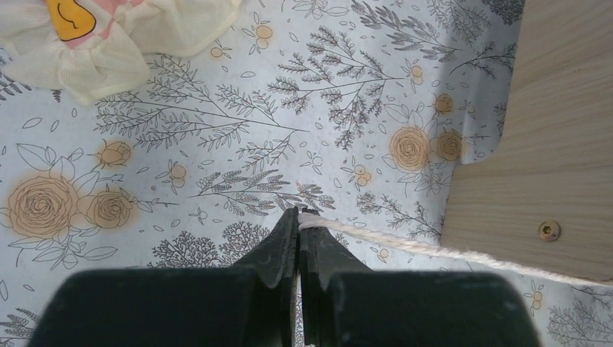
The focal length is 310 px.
pixel (204,87) distance to camera: 24 centimeters
closer: pixel (391,63) or pixel (501,223): Pixel (501,223)
depth to pixel (51,275): 21 centimeters
viewer distance to pixel (320,22): 26 centimeters
nearest to cam (pixel (351,275)|pixel (408,146)): Pixel (351,275)
line length pixel (204,87) to pixel (408,146): 18 centimeters
distance pixel (501,223) to pixel (51,275): 31 centimeters
